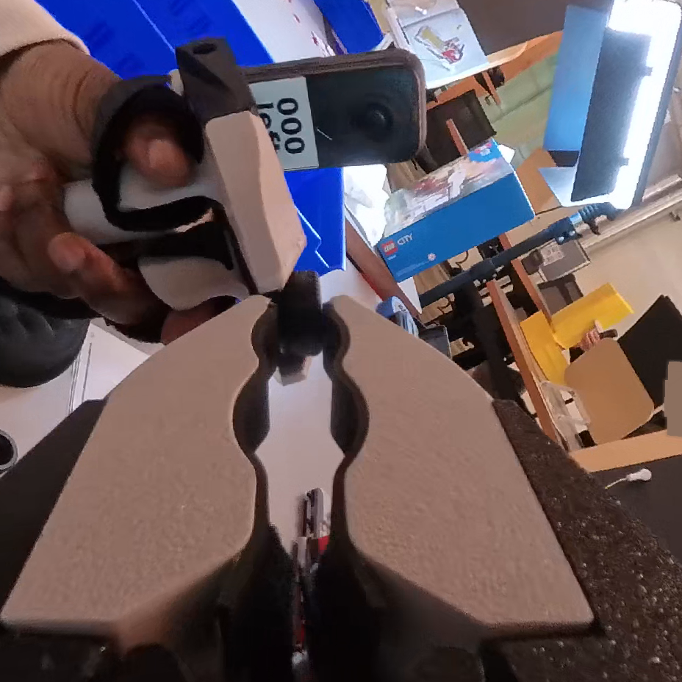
Input: Camera distance of the spot at pixel x=583, y=510 in centimeters?
Output: 8.0
Input: Could you work out the distance between the spot at pixel x=45, y=230 and the spot at pixel x=583, y=510 in centimeters?
Output: 17.8
Input: So how far is the spot at pixel x=239, y=645 from the spot at pixel x=506, y=519 in centimeters?
Output: 22.9
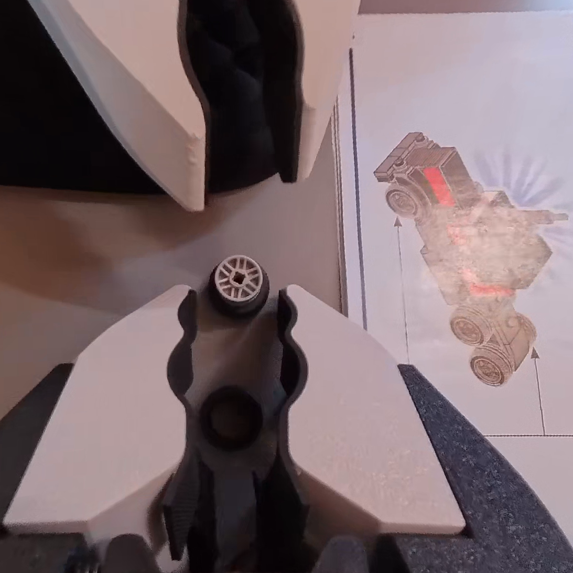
Input: Camera distance of the spot at pixel x=542, y=219 in centimeters?
Output: 16.7
Input: Could you work out the distance between the spot at pixel x=32, y=452 and the spot at pixel x=115, y=518 in centimeters?
Output: 2.0
Input: So how far is the spot at pixel x=355, y=396 from the spot at pixel x=424, y=450 in centimeters?
Output: 1.6
